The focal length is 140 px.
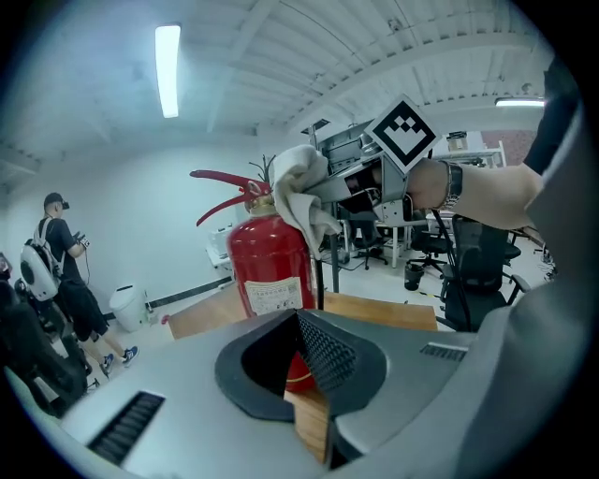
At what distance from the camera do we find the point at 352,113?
2.30 metres

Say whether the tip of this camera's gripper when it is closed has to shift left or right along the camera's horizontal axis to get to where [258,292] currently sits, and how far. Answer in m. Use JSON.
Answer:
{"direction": "left", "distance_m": 0.055}

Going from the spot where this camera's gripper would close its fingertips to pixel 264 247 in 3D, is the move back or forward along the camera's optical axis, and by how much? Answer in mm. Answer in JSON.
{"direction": "forward", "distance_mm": 56}

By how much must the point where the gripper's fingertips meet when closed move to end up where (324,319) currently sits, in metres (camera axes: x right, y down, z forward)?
(0.012, 0.005, -0.023)

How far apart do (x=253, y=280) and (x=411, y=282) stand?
2.01 metres

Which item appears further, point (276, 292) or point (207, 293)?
point (207, 293)

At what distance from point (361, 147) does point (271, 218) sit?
16.0 cm

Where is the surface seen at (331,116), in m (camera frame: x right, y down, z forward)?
(0.760, -2.453, 2.365)

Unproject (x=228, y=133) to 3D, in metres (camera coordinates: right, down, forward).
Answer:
(-1.243, -1.912, 2.173)

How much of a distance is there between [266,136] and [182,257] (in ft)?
8.96

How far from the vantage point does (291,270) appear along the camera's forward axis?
179 mm

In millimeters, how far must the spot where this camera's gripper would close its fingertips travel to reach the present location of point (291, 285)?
72

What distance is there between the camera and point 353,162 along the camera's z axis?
0.83m

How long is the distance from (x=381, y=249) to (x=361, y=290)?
4.188 feet

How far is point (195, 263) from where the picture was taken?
2018 millimetres

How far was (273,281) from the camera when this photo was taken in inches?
6.76

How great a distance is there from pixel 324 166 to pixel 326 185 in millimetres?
38

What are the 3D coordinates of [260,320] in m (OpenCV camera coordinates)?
(-0.024, 0.060, 0.089)

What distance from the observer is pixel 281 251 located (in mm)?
172

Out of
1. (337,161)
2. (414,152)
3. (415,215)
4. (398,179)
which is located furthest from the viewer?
(337,161)

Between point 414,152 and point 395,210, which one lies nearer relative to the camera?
point 414,152

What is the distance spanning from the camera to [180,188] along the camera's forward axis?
71.03 inches

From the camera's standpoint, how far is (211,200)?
2132mm

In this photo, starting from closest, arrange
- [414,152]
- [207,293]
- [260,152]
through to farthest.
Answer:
[414,152], [207,293], [260,152]

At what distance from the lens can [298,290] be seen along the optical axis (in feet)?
0.61

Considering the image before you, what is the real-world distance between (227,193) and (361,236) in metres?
2.38

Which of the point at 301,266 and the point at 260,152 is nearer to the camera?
the point at 301,266
